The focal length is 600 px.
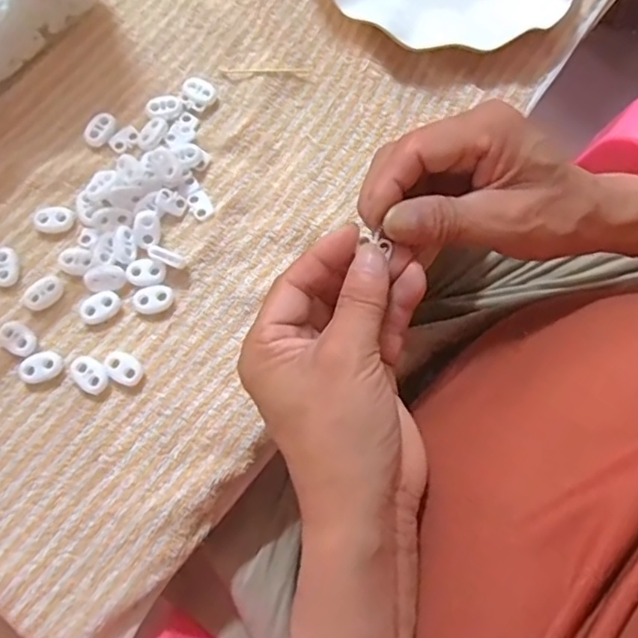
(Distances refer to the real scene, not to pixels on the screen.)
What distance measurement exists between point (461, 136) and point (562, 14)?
0.181 metres

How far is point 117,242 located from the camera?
0.335 metres

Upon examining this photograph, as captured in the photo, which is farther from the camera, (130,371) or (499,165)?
(130,371)

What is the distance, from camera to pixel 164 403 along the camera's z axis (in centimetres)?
32.9

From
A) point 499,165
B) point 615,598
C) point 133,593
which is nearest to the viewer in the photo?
point 615,598

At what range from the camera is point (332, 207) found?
0.353m

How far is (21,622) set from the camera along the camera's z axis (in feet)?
1.003

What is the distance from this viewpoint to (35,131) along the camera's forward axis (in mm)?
356

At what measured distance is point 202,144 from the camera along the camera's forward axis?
0.359 metres

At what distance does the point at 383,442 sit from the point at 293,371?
1.91 inches

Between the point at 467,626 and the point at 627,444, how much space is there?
9.7 cm

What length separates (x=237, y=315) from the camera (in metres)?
0.340

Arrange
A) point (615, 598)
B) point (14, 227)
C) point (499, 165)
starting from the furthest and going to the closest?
point (14, 227) > point (499, 165) > point (615, 598)

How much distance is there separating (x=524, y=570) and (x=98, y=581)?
206 millimetres

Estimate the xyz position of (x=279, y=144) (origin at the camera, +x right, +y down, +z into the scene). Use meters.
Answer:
(-0.024, -0.108, 0.361)

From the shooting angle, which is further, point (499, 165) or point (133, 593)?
point (133, 593)

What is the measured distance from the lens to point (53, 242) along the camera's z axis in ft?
1.130

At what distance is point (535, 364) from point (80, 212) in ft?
0.864

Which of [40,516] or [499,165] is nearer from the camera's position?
[499,165]

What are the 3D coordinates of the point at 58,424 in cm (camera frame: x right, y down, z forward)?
(-14.0, 5.6, 32.6)

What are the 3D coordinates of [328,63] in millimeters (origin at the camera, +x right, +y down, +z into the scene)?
(6, -166, 374)

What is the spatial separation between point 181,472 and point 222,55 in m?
0.255

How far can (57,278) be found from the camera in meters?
0.336
